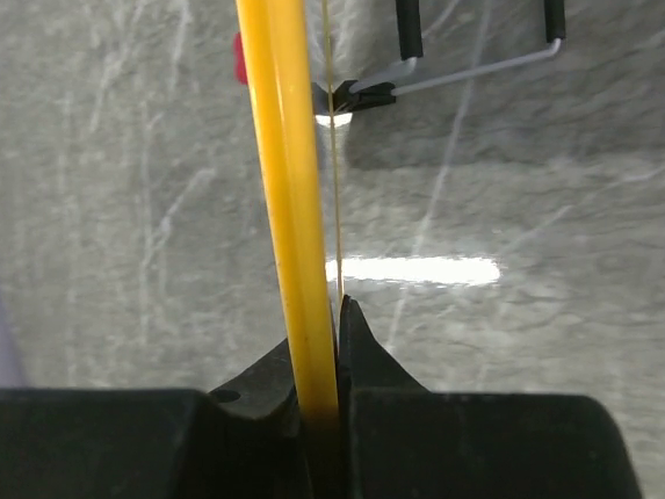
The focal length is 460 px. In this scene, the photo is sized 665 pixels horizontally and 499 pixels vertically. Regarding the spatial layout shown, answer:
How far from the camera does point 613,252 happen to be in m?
0.272

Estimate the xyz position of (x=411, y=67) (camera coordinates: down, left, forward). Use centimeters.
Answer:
(-12.2, -5.3, 30.4)

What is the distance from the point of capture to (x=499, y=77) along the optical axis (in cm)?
28.0

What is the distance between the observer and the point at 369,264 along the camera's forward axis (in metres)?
0.361

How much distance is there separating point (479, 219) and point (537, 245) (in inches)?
1.62

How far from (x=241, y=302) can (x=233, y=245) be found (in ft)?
0.186

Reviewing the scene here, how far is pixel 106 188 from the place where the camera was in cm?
50.0

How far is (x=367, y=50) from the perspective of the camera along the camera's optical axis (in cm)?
31.7

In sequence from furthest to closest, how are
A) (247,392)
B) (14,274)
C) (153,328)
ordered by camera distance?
(14,274), (153,328), (247,392)

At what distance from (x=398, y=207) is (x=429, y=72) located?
95 mm

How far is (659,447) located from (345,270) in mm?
250

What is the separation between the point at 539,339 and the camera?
1.011 ft

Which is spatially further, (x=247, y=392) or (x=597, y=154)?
(x=597, y=154)

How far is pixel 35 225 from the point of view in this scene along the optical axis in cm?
59.1

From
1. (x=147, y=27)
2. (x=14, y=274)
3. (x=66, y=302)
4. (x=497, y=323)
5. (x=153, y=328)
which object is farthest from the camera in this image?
(x=14, y=274)

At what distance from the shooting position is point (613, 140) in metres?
0.257

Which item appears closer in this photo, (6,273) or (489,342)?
(489,342)

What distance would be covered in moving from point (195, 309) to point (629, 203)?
1.300 feet

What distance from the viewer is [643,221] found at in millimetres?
259

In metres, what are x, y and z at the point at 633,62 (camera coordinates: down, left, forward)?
(-0.104, -0.167, 0.243)

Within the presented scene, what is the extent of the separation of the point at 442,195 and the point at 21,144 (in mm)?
518

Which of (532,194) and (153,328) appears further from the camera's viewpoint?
(153,328)

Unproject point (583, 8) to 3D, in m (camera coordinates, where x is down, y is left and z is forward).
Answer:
(-0.136, -0.141, 0.249)
